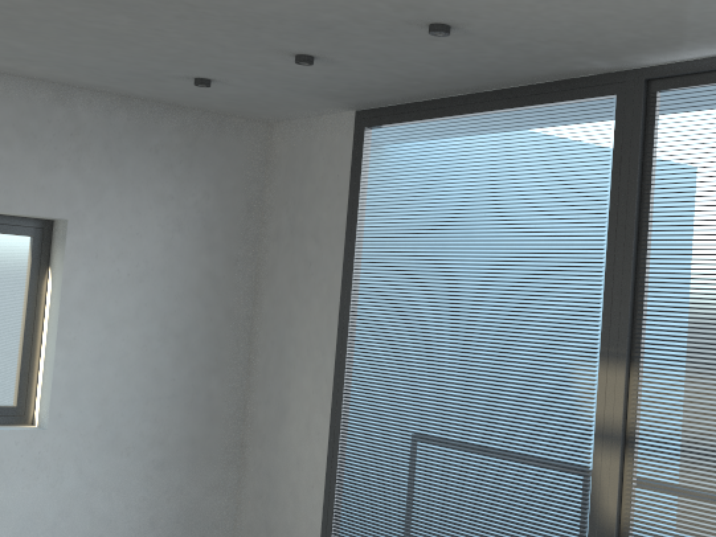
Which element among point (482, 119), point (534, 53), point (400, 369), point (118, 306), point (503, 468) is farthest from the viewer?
point (118, 306)

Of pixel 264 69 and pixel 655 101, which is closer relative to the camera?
pixel 655 101

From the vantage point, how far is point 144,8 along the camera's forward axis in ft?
14.6

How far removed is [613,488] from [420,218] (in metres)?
1.76

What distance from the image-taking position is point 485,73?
16.5 ft

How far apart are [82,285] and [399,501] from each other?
2.07m

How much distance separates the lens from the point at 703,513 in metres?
4.24

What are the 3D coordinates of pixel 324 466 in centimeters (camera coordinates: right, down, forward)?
(-17, 104, 625)

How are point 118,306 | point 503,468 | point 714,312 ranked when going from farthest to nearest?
1. point 118,306
2. point 503,468
3. point 714,312

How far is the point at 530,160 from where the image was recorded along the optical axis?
5.16 m

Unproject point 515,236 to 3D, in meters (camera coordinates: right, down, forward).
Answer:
(0.70, -0.14, 5.18)

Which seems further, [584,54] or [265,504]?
[265,504]

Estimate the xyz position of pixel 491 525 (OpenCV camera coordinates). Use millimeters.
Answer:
(587, 1126, 5143)

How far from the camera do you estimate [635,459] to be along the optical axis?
4.53 m

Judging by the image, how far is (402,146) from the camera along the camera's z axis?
19.5 feet

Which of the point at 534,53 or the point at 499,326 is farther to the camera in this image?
the point at 499,326

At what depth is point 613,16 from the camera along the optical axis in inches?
154

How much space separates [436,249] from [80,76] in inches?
78.5

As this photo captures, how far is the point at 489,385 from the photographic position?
17.2 feet

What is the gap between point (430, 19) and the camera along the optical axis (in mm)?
4194

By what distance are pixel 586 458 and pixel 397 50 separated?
5.98 feet

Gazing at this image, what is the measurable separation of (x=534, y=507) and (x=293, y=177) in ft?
8.58

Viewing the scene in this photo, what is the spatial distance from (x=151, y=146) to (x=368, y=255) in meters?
1.45
